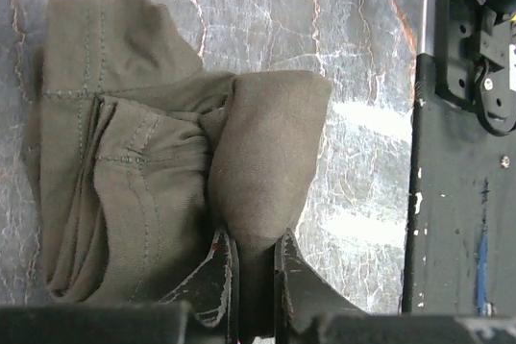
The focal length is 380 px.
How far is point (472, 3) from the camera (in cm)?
25.0
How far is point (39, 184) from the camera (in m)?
0.13
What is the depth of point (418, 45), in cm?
24.2
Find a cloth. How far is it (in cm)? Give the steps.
Pixel: (129, 124)
Edge pixels: (25, 137), (313, 174)
Size in the image = sqrt((313 - 25)^2 + (174 - 137)^2) = 290 px
Real size: about 10.4 cm
Distance from the camera = focal length * real size / size in the image = 380 * 10.4 / 290 = 13.6 cm
